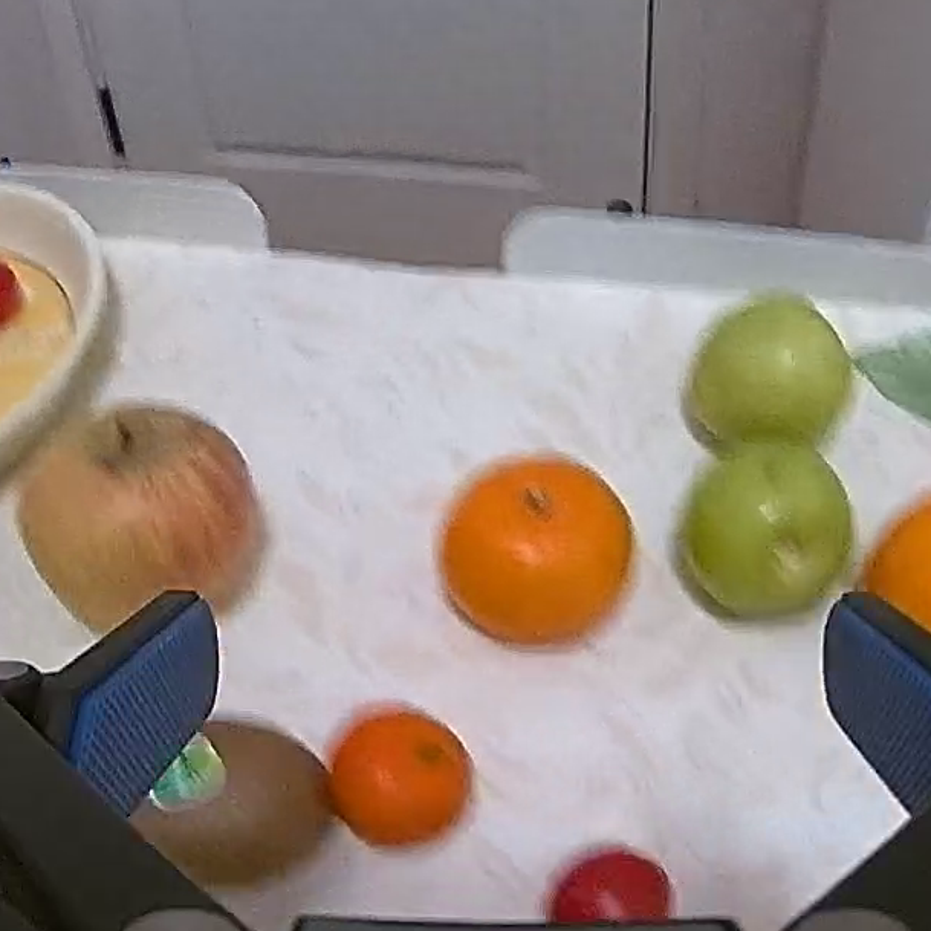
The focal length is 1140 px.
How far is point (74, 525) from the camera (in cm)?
30.9
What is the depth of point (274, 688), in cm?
33.0
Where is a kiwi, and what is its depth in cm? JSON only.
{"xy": [263, 824], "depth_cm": 26.8}
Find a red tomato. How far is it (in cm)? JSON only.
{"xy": [612, 885], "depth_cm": 25.6}
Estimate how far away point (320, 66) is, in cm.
144.5
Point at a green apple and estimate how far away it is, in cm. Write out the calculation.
Location: (765, 541)
Opposite edges: (765, 442), (765, 616)
Size in pixels = 616 - 442 = 174 px
Real size ~ 5.2 cm
Depth = focal length * real size / size in pixels = 1140 * 5.2 / 174 = 34.1 cm
